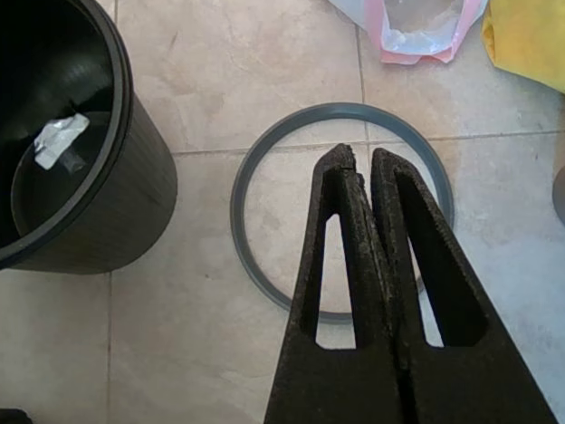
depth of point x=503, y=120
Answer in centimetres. 68.0 cm
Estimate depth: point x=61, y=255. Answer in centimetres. 49.2 cm
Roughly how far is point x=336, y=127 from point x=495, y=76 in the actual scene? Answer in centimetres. 20.8 cm
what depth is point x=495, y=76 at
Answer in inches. 27.2 in
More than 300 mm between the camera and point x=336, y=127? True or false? true
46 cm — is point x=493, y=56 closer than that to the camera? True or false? false
